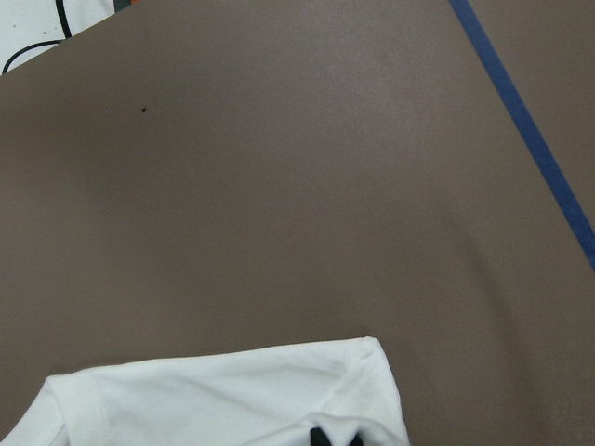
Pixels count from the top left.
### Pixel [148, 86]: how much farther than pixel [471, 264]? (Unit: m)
0.053 m

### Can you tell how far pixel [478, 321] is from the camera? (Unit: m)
0.239 m

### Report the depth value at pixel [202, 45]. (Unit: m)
0.293 m

